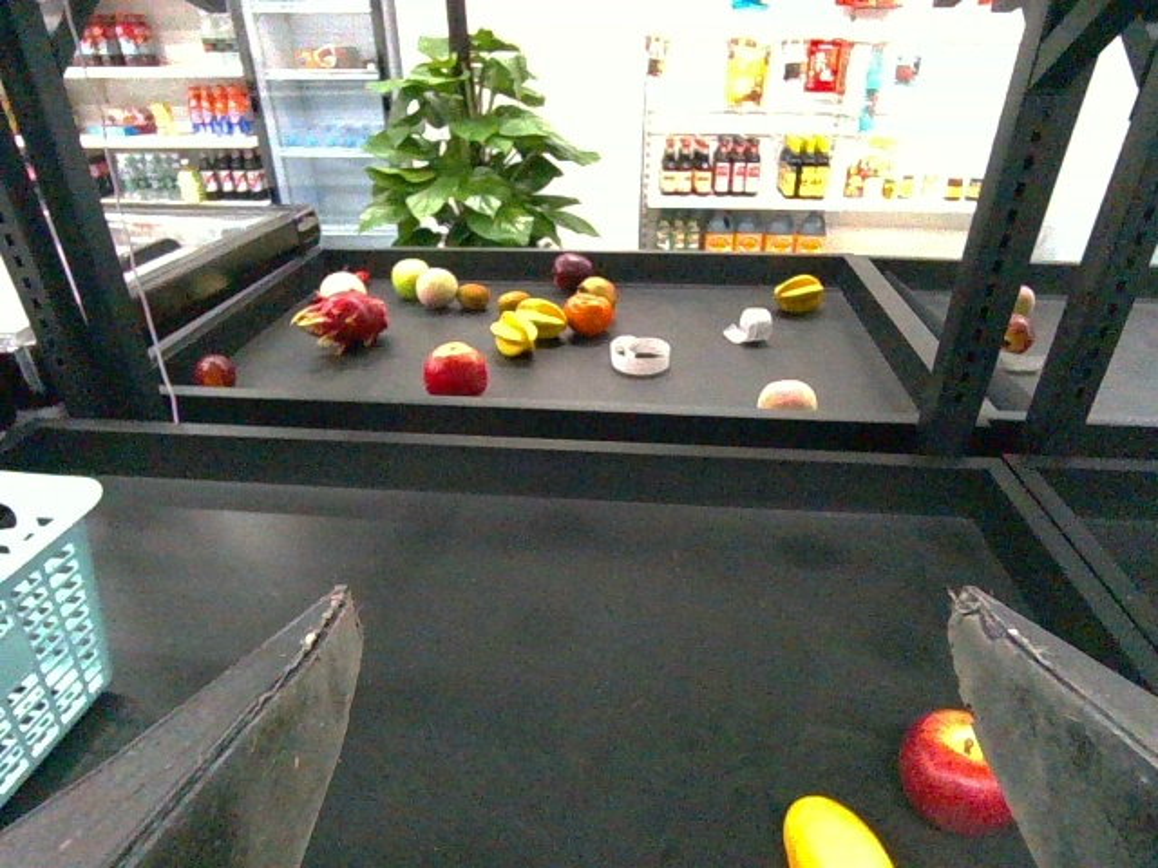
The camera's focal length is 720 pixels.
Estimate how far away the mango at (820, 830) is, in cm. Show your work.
True size ≈ 5.9 cm
Endpoints: (782, 830), (873, 830)
Apparent size = 873 - 782 = 91 px
Distance from the camera = focal length · true size / apparent size = 720 · 5.9 / 91 = 46.7 cm
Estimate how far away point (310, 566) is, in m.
0.766
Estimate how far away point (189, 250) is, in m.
1.292
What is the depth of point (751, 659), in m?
0.652
